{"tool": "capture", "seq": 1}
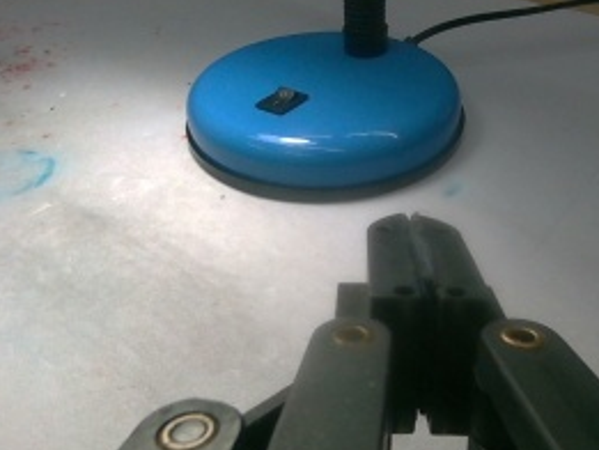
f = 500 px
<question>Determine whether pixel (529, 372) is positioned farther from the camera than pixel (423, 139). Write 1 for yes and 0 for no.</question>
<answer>0</answer>
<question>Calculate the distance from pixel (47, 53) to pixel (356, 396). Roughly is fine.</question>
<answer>Approx. 377 mm</answer>
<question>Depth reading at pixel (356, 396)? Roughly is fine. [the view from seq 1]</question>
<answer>Approx. 60 mm</answer>
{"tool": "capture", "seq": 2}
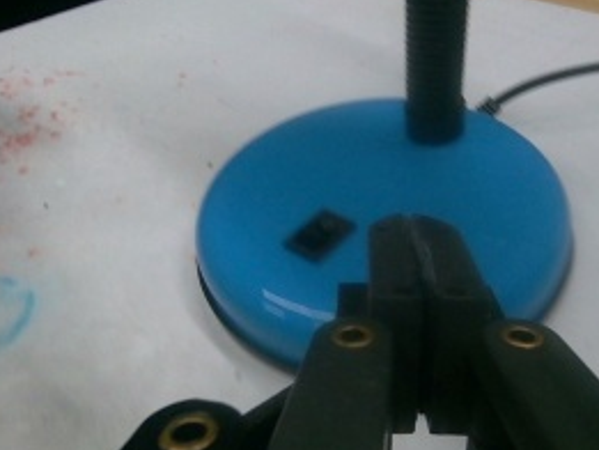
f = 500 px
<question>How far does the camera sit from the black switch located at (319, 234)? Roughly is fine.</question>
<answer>Approx. 165 mm</answer>
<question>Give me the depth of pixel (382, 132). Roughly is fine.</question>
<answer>Approx. 206 mm</answer>
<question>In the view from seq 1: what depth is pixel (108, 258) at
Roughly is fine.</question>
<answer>Approx. 201 mm</answer>
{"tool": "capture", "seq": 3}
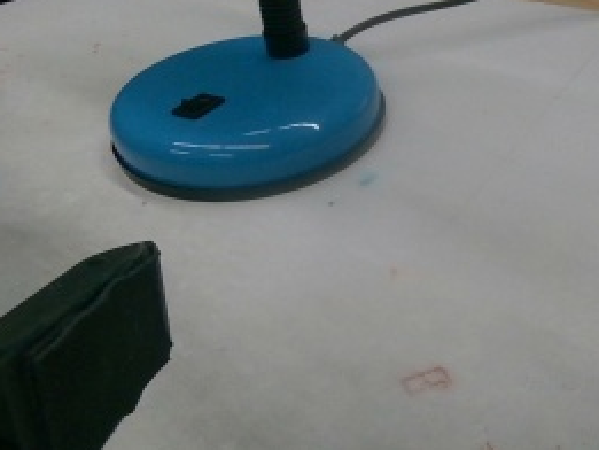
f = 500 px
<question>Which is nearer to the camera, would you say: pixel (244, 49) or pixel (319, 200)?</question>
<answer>Pixel (319, 200)</answer>
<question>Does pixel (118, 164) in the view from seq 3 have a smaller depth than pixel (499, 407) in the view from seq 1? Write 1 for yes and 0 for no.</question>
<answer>0</answer>
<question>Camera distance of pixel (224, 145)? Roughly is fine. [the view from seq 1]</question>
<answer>Approx. 224 mm</answer>
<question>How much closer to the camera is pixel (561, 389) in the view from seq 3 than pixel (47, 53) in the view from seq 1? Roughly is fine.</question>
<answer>234 mm</answer>
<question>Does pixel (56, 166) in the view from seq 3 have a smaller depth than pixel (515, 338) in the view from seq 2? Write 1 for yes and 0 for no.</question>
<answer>0</answer>
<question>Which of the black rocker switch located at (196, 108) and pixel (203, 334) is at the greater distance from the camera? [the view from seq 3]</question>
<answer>The black rocker switch located at (196, 108)</answer>
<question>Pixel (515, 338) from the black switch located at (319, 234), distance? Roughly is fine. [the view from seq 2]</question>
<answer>Approx. 100 mm</answer>
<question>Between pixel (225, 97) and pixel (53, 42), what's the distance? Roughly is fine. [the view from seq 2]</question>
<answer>Approx. 176 mm</answer>
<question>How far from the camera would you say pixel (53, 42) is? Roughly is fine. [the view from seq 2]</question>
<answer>Approx. 398 mm</answer>
